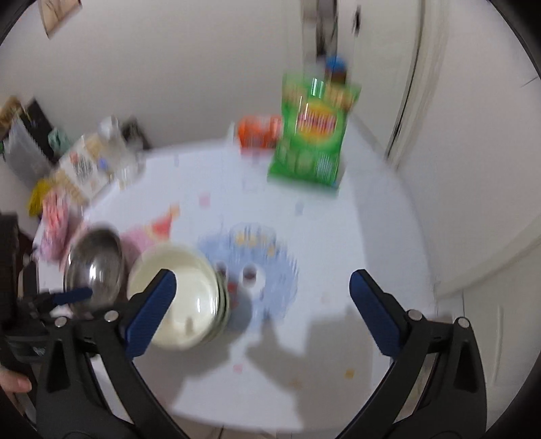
* **depth at the surface at (x=303, y=168):** 13 inches.
* **the steel bowl seen at (x=95, y=267) distance to camera:** 12 inches.
* **the surface at (x=375, y=313) camera range:** 3 inches.
* **distance camera to the surface at (x=292, y=87):** 12 inches.
